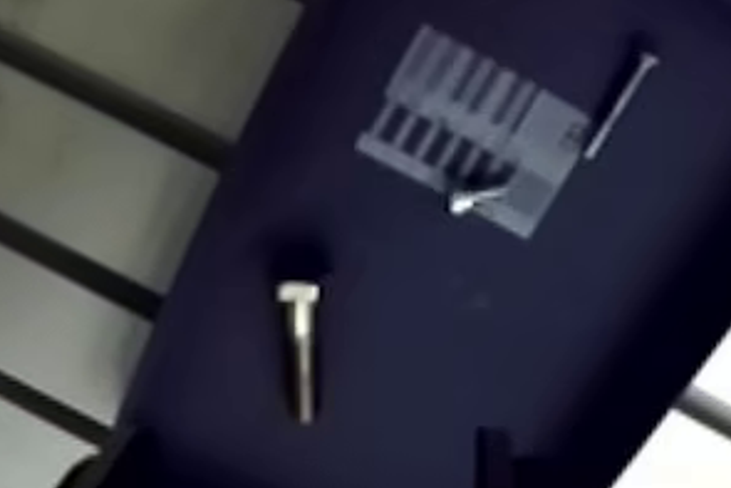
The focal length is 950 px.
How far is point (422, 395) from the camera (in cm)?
26.6
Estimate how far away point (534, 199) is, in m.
0.239
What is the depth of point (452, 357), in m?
0.261
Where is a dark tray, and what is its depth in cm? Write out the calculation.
Location: (524, 315)
Endpoints: (264, 101), (682, 385)
Size in pixels = √((682 - 264)² + (385 - 101)²) = 505 px
True size ≈ 12.7 cm
Distance = focal length · true size / size in pixels = 950 · 12.7 / 505 = 23.9 cm
